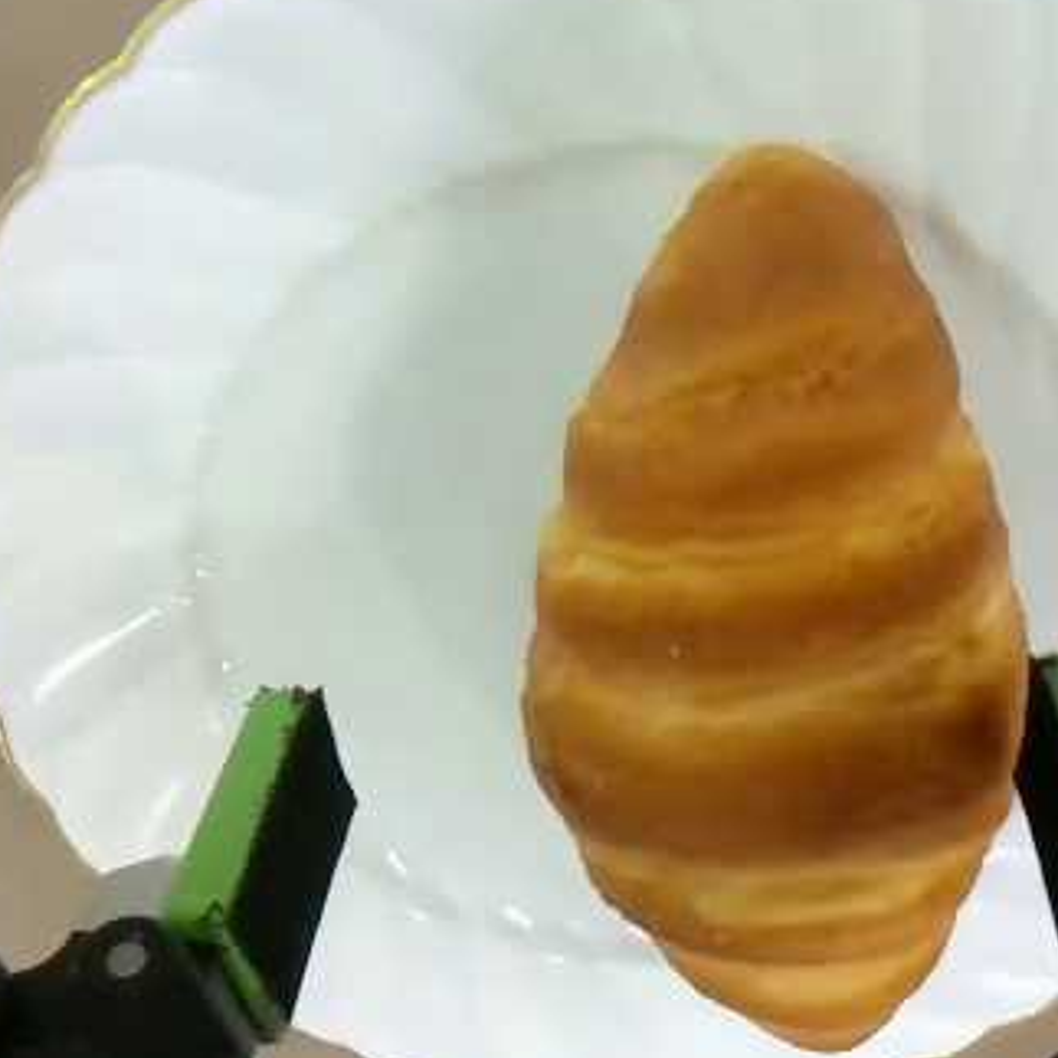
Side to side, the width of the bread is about 6.3 centimeters.
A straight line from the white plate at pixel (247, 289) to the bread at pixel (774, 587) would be 8.1 centimeters long.
